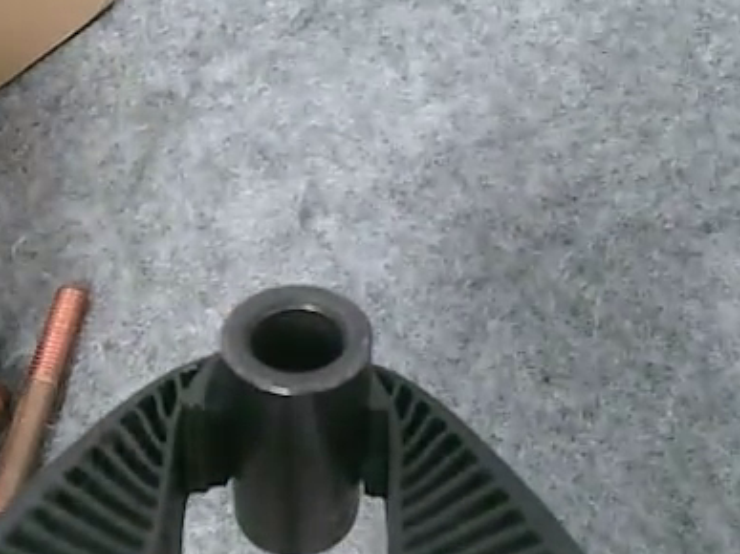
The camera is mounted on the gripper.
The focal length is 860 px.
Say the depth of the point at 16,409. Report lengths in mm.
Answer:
I'd estimate 254mm.
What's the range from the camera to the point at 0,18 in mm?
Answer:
That's 272mm.
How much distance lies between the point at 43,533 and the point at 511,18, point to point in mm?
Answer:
My estimate is 213mm.
